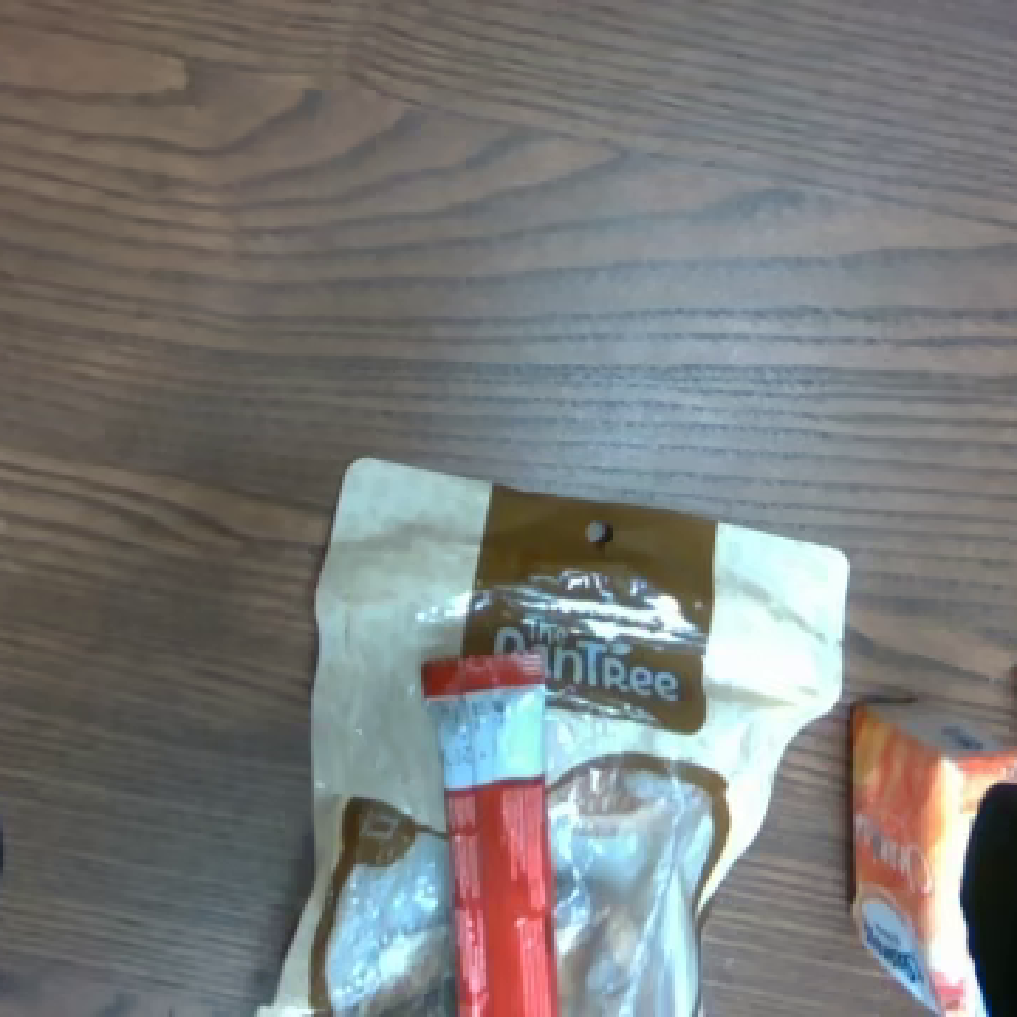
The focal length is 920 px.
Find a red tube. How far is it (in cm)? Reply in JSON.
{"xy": [481, 690], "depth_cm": 24.8}
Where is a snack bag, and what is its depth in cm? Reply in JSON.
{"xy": [676, 611], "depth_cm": 26.5}
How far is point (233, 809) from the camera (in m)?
0.283
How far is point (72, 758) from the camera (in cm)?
28.2
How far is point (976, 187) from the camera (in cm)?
27.6
